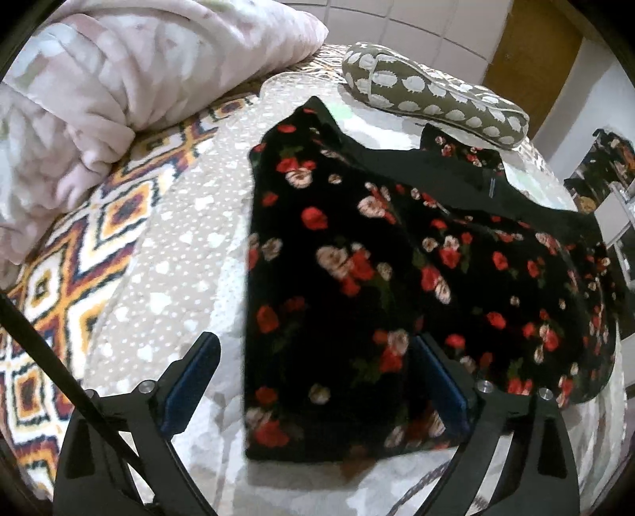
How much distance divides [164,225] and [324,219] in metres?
0.147

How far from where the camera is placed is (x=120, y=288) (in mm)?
144

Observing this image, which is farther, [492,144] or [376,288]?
[492,144]

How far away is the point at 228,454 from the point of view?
4.14 inches

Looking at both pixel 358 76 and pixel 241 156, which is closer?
pixel 241 156

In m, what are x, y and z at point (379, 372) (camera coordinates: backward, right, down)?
(-0.093, 0.027, 0.045)

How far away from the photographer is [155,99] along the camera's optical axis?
193 mm

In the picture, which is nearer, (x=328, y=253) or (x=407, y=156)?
(x=328, y=253)

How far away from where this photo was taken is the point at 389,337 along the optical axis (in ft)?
0.325

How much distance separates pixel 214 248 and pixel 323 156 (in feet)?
0.335

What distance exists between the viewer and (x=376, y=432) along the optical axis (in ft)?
0.280

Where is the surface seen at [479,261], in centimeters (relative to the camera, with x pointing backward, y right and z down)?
(-13.3, 10.7, -0.3)

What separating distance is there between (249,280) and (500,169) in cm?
33.7

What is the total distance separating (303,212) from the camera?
116 mm

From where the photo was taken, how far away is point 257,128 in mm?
266

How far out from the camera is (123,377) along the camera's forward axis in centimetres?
11.4

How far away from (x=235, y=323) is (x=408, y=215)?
0.132 metres
